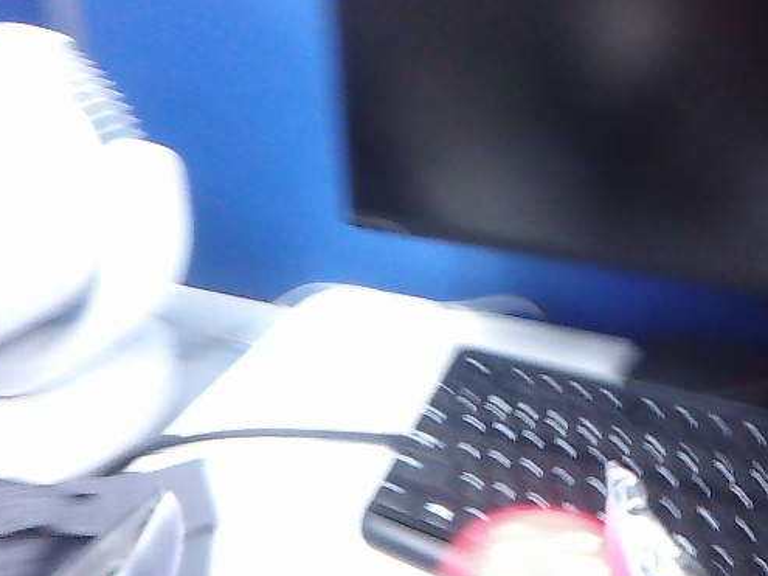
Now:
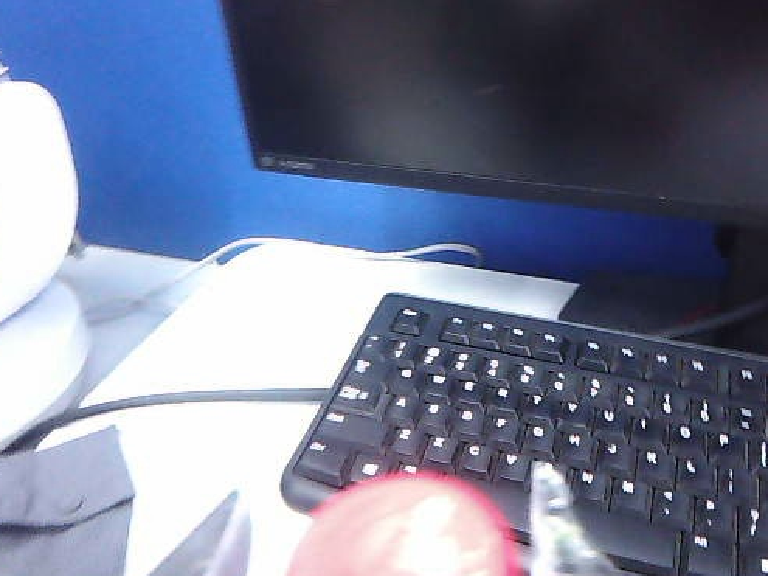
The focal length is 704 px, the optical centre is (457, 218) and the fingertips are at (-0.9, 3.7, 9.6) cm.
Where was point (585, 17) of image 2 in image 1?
[654, 96]
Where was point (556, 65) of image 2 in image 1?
[624, 140]
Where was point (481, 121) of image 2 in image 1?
[552, 188]
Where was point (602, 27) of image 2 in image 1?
[670, 106]
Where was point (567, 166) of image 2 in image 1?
[632, 233]
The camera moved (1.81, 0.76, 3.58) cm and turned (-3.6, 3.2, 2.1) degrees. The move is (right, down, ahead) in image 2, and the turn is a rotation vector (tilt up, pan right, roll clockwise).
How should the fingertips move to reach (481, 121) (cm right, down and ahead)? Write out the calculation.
Same point in image 1: (552, 188)
Lens distortion: small
With the camera's turn undone = (552, 188) rotated by (3.6, -3.2, -2.1) degrees = (511, 141)
Parallax in x = 511 - 481 = 30 px
Pixels from centre = 511 - 457 = 54 px
Depth = (focal length * move right - pixels from centre * move ahead) / parallax = (704 * 1.81 - 54 * 3.58) / 30 = (1274.24 - 193.32) / 30 = 1080.92 / 30 = 36.0 cm
Right of the camera = (x - centre x) * depth / focal length = (481 - 457) * 36.0 / 704 = 1.2 cm
Down from the camera = (y - centre y) * depth / focal length = (121 - 218) * 36.0 / 704 = -5.0 cm
Offset = (right, down, depth) - fingertips = (1.2, -5.0, 36.0) - (-0.9, 3.7, 9.6) = (2.1, -8.7, 26.4) cm
Between the fingers? no
